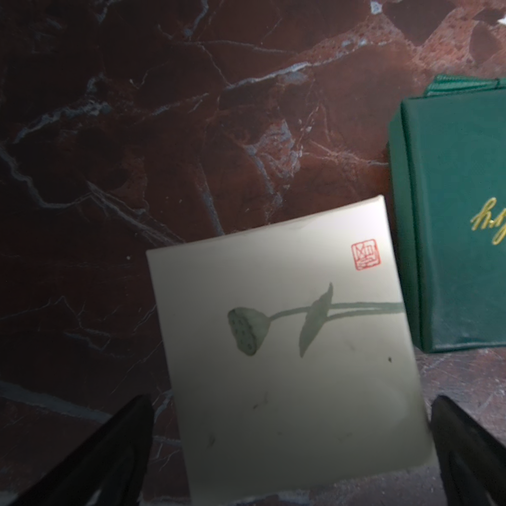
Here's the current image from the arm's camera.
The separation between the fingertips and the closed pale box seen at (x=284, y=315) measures three centimetres.
